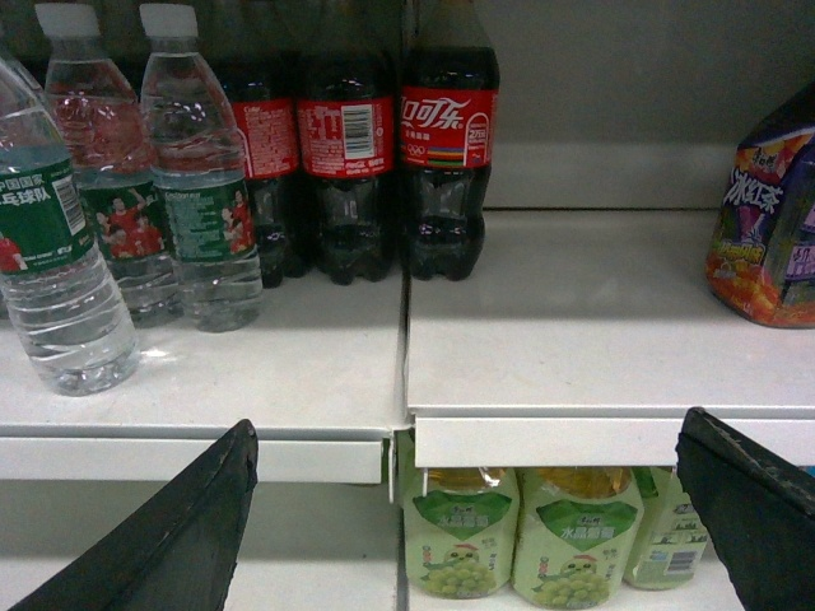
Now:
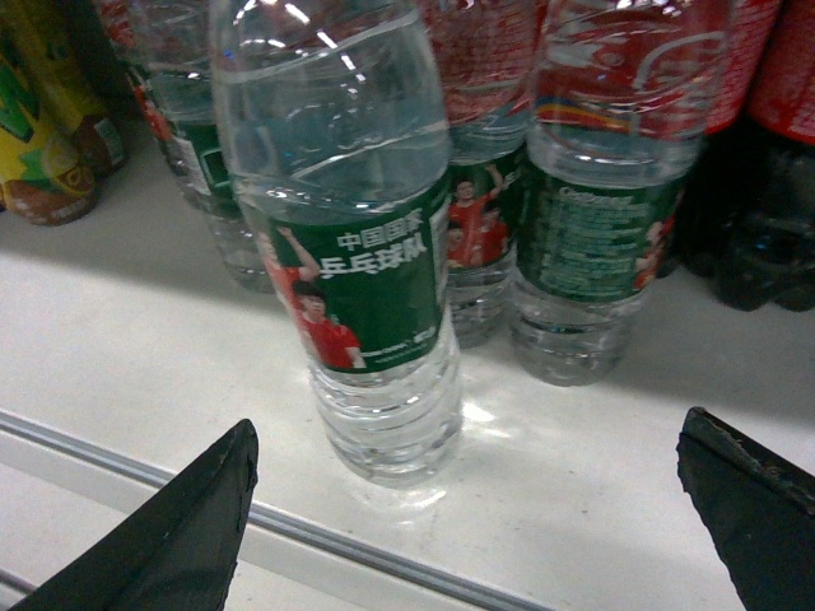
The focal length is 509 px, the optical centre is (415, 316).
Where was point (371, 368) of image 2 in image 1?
[31, 269]
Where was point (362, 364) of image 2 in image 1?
[25, 266]
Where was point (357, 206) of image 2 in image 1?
[0, 169]
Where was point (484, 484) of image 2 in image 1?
[152, 383]
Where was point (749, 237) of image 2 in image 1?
[326, 236]
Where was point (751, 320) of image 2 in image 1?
[351, 289]
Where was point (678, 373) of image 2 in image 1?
[296, 318]
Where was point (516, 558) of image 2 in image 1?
[164, 410]
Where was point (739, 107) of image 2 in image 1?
[293, 164]
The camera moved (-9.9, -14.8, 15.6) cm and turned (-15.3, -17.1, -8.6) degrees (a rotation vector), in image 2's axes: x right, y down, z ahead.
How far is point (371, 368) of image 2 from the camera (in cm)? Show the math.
Match in image 1: (31, 269)
Lens distortion: small
Corrected for the turn = (31, 269) rotated by (15.3, 17.1, 8.6) degrees = (232, 101)
Parallax in y = 101 − 368 = -267 px
Pixels from centre = 101 − 316 = -215 px
Depth = (focal length × move down − pixels from centre × move ahead) ÷ parallax = (509 × (-14.8) − (-215) × 15.6) ÷ (-267) = (-7533.2 − (-3354)) ÷ (-267) = -4179.2 ÷ (-267) = 15.7 cm
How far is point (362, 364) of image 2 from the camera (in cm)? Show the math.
Match in image 1: (25, 266)
Lens distortion: small
Corrected for the turn = (25, 266) rotated by (15.3, 17.1, 8.6) degrees = (228, 98)
Parallax in y = 98 − 364 = -266 px
Pixels from centre = 98 − 316 = -218 px
Depth = (focal length × move down − pixels from centre × move ahead) ÷ parallax = (509 × (-14.8) − (-218) × 15.6) ÷ (-266) = (-7533.2 − (-3400.8)) ÷ (-266) = -4132.4 ÷ (-266) = 15.5 cm
